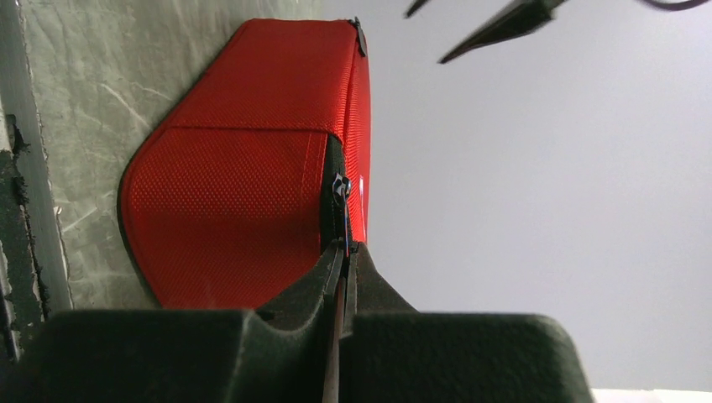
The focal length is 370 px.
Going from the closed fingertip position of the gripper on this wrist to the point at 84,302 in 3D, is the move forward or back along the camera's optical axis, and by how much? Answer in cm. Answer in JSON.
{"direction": "back", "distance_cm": 1.8}

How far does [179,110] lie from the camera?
7.03 inches

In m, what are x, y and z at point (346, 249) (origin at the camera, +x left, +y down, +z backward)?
(0.006, 0.017, -0.127)

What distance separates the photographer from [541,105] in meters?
0.772

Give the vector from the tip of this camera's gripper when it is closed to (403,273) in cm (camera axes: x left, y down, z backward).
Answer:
(-10.5, 15.9, -73.4)

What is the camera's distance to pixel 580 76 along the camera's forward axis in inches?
29.63

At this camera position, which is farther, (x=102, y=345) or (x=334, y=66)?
(x=334, y=66)

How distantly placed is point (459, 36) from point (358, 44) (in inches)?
22.65

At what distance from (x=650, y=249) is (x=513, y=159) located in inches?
15.02

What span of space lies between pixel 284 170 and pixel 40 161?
7.7 cm

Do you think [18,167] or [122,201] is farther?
[122,201]

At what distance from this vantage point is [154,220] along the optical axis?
14.6 centimetres

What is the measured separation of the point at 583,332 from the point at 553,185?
15.08 inches

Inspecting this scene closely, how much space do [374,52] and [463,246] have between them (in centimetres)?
48.1

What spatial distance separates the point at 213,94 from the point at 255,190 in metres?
0.076

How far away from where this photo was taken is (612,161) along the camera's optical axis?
78.6 centimetres

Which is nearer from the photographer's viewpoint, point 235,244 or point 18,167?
point 18,167

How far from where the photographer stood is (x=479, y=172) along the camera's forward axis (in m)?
0.818

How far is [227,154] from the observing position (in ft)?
0.504

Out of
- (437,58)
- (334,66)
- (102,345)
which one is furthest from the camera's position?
(437,58)

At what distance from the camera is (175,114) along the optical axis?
0.176 meters

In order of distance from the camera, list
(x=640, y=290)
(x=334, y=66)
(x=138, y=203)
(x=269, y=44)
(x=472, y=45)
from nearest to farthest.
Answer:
(x=138, y=203)
(x=334, y=66)
(x=269, y=44)
(x=472, y=45)
(x=640, y=290)

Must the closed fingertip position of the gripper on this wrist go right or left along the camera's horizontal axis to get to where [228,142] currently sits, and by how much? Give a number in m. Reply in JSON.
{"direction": "left", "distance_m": 0.053}

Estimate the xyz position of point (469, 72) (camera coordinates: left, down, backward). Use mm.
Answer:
(-227, -270, -770)

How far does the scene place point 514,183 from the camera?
2.679 ft

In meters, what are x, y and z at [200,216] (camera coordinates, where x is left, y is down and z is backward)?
(0.064, 0.006, -0.144)

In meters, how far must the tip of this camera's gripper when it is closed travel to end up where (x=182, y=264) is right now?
0.075
